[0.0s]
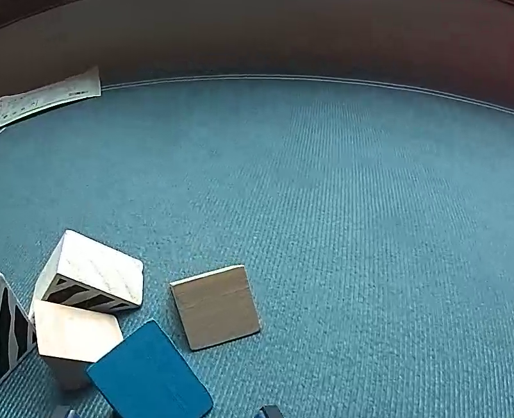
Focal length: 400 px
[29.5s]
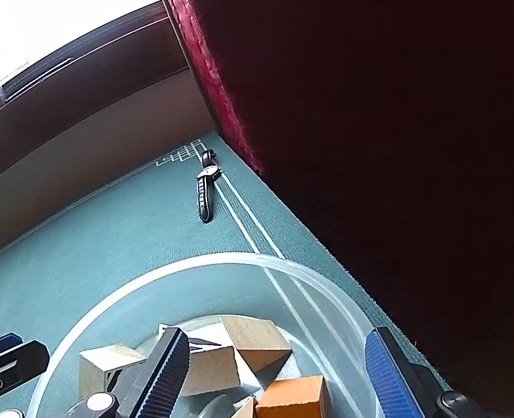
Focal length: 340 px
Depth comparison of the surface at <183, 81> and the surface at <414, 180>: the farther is the surface at <183, 81>.
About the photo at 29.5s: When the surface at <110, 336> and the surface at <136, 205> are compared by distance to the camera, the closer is the surface at <110, 336>.
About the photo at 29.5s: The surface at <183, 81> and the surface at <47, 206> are 367 millimetres apart.
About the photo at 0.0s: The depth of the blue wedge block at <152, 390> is 116 millimetres.
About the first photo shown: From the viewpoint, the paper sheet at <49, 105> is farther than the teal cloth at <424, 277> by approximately 228 millimetres.
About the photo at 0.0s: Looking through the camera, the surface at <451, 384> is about 130 millimetres away.
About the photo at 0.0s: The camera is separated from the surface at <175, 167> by 264 millimetres.
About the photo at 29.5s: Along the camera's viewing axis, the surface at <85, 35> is 626 millimetres out.
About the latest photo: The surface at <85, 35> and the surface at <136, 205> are 479 millimetres apart.
